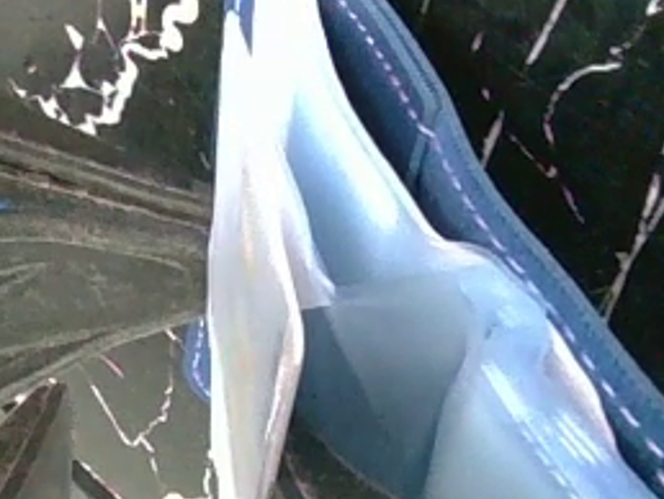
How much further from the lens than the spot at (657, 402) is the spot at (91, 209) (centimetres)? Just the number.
3.5
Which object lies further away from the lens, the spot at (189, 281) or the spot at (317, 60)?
spot at (189, 281)
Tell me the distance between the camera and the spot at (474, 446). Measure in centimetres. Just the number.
11.5
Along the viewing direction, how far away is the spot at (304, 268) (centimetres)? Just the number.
12.4
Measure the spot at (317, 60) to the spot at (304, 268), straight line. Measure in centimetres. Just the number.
2.7
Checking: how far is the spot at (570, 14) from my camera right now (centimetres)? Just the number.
12.6
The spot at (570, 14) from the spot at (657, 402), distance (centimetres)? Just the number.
4.7
